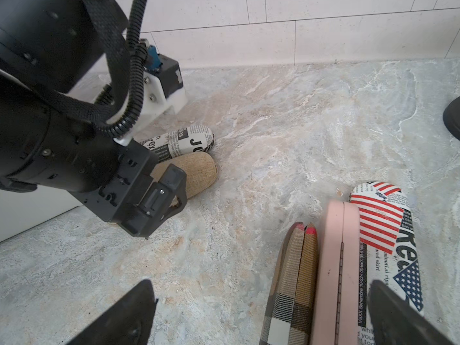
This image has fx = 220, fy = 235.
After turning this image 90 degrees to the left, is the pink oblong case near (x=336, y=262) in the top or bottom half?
top
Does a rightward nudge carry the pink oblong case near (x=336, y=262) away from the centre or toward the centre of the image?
away from the centre
